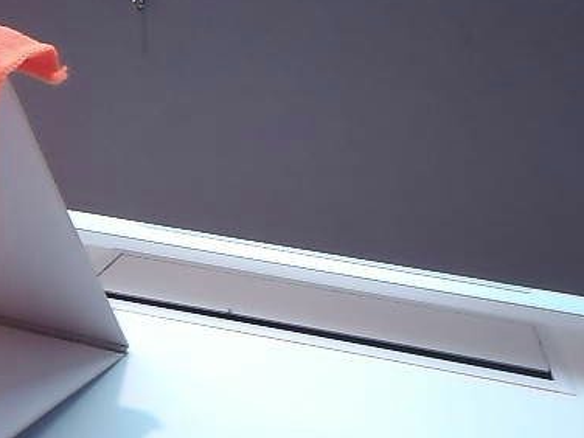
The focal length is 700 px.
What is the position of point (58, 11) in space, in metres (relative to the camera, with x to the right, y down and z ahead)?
(-0.202, -0.178, 0.619)

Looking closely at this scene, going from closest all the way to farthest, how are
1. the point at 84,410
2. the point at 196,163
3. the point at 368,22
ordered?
the point at 84,410
the point at 368,22
the point at 196,163

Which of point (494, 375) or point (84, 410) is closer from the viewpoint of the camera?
point (84, 410)

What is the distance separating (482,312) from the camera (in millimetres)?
612

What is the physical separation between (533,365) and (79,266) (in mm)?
343

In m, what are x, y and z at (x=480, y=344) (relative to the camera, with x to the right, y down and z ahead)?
(0.149, 0.099, 0.557)

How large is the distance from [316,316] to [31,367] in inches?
8.91

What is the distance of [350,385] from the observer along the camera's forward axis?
1.556 feet

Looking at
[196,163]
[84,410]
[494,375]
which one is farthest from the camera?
[196,163]

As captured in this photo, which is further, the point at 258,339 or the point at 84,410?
the point at 258,339

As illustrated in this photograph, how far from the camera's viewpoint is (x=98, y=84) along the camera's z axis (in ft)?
2.077

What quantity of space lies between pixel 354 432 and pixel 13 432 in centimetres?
19.6

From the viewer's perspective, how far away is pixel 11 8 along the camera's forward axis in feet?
2.047

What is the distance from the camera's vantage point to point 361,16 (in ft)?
1.908

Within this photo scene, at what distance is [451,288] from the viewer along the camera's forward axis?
64.3cm

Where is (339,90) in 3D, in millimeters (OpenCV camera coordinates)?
(40, -107, 602)

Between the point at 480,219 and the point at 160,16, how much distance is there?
1.064 ft

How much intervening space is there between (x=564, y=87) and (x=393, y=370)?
0.267 meters

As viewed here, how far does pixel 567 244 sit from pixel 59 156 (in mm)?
464

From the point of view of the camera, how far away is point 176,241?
672mm

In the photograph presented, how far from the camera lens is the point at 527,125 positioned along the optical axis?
590 mm

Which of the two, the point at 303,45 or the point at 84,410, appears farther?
the point at 303,45

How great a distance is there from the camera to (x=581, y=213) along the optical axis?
1.990 ft
